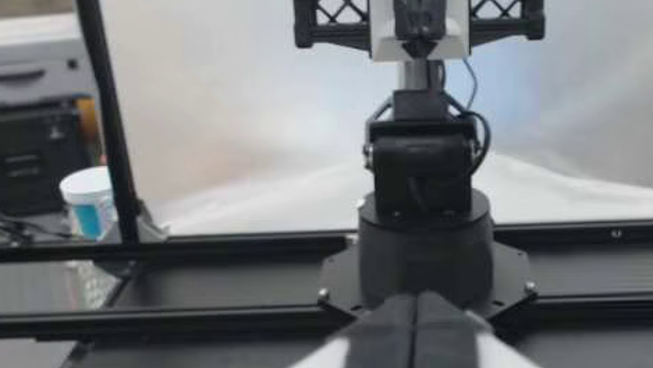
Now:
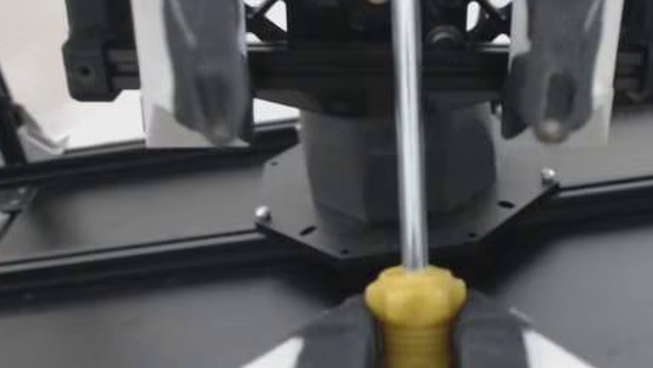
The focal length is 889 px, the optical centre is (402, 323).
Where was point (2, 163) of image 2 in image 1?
[120, 241]
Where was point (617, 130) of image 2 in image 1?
[585, 262]
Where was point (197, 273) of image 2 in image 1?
[270, 332]
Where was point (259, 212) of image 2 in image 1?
[321, 292]
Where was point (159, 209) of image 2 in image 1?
[240, 286]
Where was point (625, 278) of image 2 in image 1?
[577, 361]
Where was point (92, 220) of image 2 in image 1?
[189, 289]
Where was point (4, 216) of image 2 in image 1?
[119, 280]
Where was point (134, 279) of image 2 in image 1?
[224, 332]
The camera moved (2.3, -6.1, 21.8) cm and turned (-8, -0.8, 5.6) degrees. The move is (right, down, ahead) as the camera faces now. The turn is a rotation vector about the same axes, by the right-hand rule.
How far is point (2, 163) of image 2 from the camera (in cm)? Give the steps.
Match in image 1: (120, 241)
Lens distortion: small
Corrected for the turn = (120, 241) rotated by (8, 0.8, -5.6) degrees = (115, 142)
Parallax in x = 115 − 2 = 113 px
Pixels from centre = 115 − 402 = -287 px
Depth = (focal length × move right − pixels from centre × move ahead) / parallax = (889 × 2.3 − (-287) × 21.8) / 113 = (2044.7 − (-6256.6)) / 113 = 8301.3 / 113 = 73.5 cm
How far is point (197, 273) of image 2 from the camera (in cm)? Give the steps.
Match in image 1: (270, 332)
Lens distortion: small
Corrected for the turn = (270, 332) rotated by (8, 0.8, -5.6) degrees = (277, 220)
Parallax in x = 277 − 197 = 80 px
Pixels from centre = 277 − 402 = -125 px
Depth = (focal length × move right − pixels from centre × move ahead) / parallax = (889 × 2.3 − (-125) × 21.8) / 80 = (2044.7 − (-2725)) / 80 = 4769.7 / 80 = 59.6 cm
